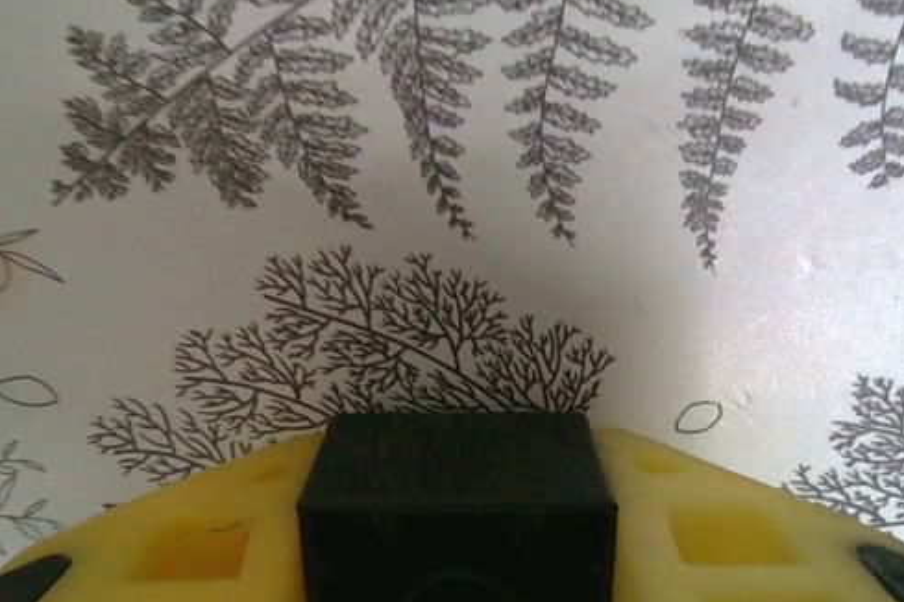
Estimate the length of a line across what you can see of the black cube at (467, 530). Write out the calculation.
Real size: about 3.2 cm
Endpoints: (300, 530), (616, 530)
Size in pixels = 616 - 300 = 316 px
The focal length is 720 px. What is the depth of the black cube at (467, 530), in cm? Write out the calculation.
Depth = focal length * real size / size in pixels = 720 * 3.2 / 316 = 7.3 cm
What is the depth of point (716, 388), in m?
0.093
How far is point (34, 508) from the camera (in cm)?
10.2
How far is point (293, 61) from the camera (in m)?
0.088
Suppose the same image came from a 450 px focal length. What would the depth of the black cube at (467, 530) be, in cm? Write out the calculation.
Depth = focal length * real size / size in pixels = 450 * 3.2 / 316 = 4.6 cm
